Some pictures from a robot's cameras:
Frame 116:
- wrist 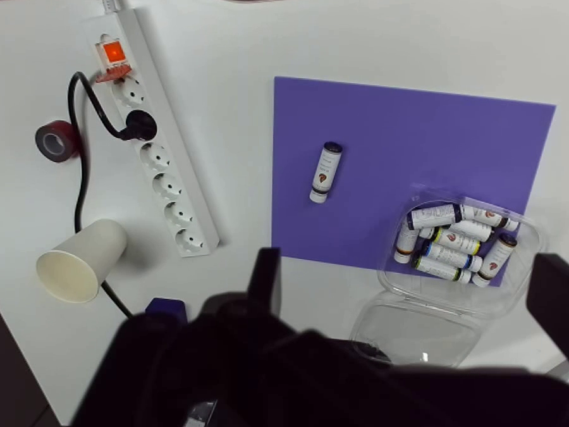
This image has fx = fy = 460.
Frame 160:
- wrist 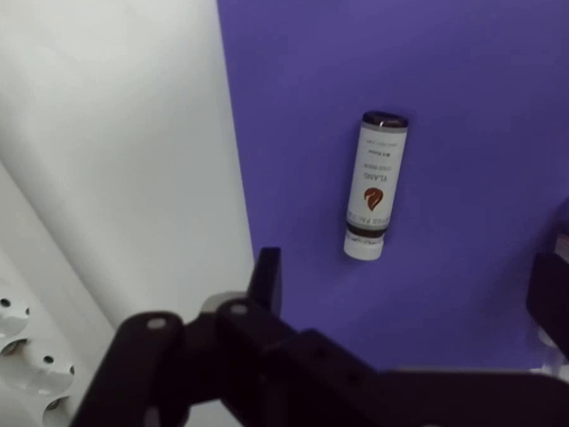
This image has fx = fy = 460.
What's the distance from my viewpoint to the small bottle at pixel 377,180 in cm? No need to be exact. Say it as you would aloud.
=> Twenty-four centimetres
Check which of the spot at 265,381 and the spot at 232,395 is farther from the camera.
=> The spot at 232,395
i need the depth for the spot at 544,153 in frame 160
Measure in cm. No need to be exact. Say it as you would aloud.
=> Twenty-five centimetres
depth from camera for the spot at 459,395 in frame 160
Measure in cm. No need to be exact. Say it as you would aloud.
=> Nine centimetres
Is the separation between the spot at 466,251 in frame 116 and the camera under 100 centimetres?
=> Yes
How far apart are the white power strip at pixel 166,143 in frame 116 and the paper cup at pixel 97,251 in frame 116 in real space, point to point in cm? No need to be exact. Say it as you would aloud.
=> Nineteen centimetres
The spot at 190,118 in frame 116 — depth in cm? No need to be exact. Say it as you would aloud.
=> Sixty-one centimetres
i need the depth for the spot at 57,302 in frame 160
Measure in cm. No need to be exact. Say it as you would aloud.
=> Twenty-six centimetres
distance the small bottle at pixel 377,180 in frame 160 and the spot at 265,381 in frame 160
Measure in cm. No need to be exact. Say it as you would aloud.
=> Sixteen centimetres
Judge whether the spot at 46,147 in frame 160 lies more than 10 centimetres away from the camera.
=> Yes
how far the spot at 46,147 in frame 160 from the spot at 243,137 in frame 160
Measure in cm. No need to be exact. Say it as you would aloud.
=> Eleven centimetres
